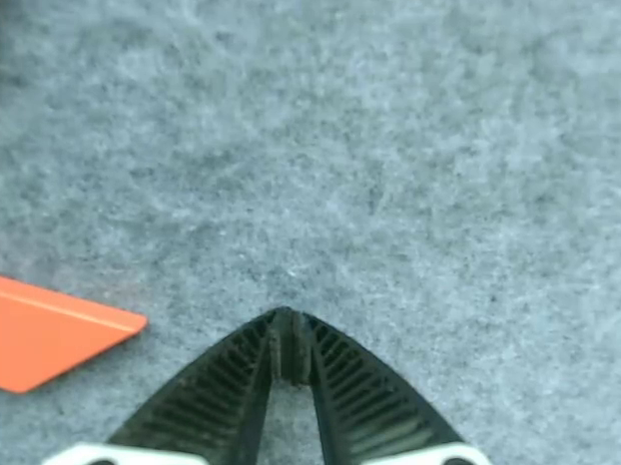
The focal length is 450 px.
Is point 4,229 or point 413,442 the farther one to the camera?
point 4,229

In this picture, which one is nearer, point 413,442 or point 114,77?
point 413,442

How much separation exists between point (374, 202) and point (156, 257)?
0.185 ft

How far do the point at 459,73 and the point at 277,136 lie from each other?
4.5 centimetres

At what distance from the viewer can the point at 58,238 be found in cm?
11.5

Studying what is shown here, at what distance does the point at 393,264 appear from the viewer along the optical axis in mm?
113

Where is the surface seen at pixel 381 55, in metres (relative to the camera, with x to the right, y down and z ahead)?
(0.017, -0.041, 0.104)

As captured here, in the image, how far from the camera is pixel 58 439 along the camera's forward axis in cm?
12.5

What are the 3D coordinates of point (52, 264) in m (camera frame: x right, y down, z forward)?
(-0.065, 0.008, 0.116)

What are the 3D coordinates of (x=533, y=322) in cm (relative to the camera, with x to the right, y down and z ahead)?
(5.8, 2.3, 11.5)

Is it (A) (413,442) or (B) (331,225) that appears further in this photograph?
(B) (331,225)

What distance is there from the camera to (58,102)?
108 millimetres

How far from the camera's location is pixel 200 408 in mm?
86

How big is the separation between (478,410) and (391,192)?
2.51 inches

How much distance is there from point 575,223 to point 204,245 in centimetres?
9.2

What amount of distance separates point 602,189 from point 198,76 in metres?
0.100

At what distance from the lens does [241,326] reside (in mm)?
109

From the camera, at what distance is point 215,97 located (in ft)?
0.350

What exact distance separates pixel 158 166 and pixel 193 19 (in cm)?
3.4

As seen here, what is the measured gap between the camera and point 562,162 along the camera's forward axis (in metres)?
0.107

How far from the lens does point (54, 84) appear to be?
0.108 m
